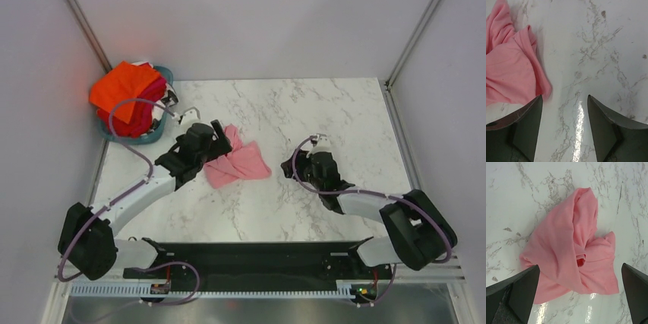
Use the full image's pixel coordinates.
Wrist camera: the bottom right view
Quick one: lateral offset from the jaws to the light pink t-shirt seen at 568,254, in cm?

left by 1.9

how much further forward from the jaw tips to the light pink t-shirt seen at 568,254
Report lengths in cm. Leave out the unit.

6.5

